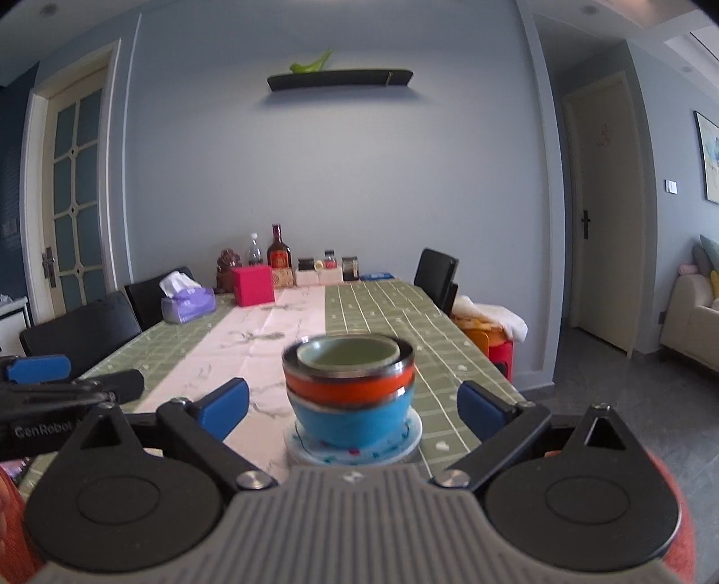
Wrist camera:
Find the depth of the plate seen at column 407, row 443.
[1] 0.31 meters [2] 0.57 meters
[1]
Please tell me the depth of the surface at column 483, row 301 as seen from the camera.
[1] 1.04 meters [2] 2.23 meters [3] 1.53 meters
[3]
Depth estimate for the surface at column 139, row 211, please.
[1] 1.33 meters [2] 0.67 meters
[1]
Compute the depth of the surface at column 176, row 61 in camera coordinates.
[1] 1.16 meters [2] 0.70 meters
[1]
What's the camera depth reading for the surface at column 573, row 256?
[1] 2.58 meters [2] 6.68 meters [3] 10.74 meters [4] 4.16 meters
[1]
